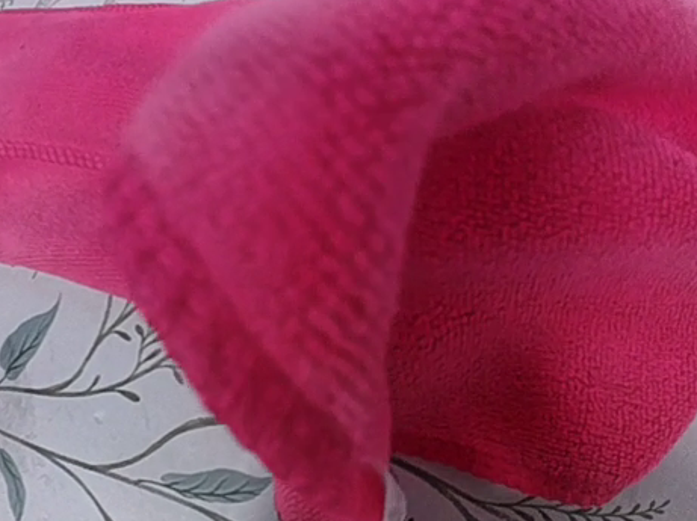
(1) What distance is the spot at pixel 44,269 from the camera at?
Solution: 13.5 centimeters
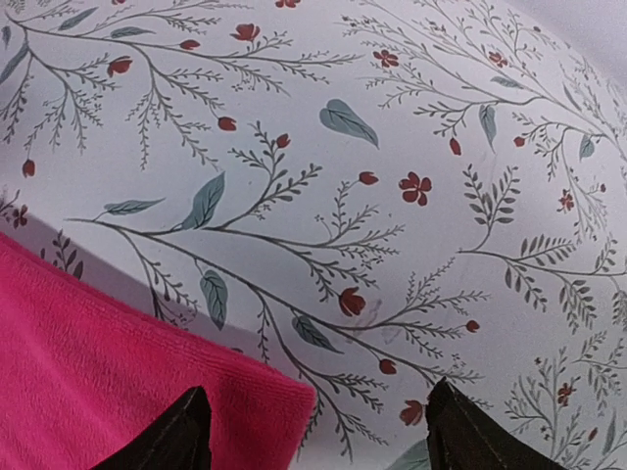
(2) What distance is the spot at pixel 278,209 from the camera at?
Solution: 13.8 centimeters
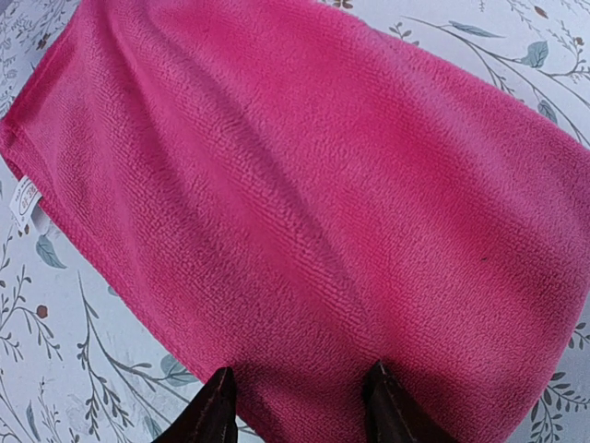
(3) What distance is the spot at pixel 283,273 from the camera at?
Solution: 9.6 centimeters
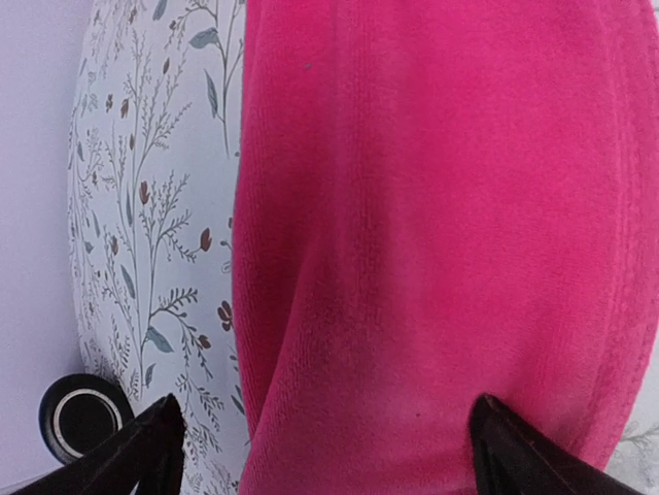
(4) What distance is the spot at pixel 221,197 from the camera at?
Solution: 15.4 centimeters
